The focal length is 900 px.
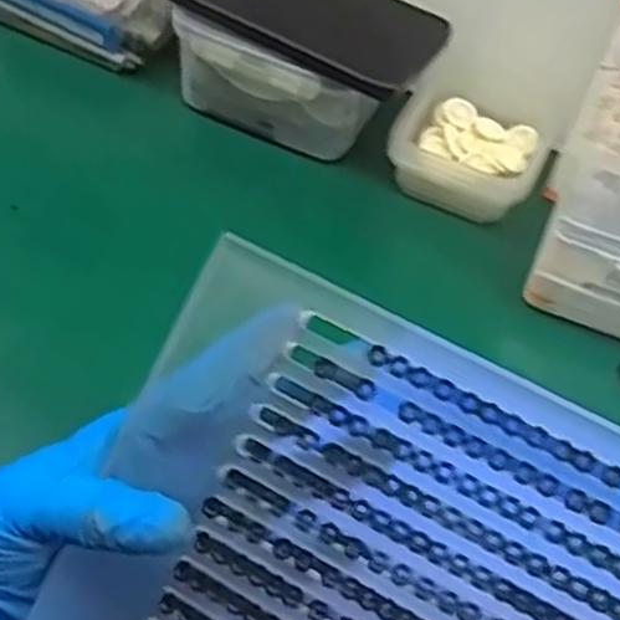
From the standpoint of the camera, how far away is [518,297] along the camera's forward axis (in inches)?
19.31

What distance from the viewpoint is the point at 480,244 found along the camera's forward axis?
509 mm

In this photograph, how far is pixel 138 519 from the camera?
10.02 inches

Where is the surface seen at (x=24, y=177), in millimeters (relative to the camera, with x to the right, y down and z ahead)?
(-202, -93, 627)

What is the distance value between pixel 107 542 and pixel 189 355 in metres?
0.062

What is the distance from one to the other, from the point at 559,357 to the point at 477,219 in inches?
3.68

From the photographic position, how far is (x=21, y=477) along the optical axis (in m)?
0.277

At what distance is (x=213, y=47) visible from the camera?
51.1 centimetres

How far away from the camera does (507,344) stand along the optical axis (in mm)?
486

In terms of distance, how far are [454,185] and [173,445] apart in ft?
0.939

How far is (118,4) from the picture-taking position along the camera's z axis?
22.06 inches

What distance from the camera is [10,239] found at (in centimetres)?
63.7

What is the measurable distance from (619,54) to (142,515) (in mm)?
342

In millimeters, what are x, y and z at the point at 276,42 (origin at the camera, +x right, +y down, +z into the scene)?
(-21, -165, 557)

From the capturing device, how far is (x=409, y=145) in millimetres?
518

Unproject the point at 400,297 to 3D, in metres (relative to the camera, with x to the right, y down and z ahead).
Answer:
(0.051, -0.007, 0.515)
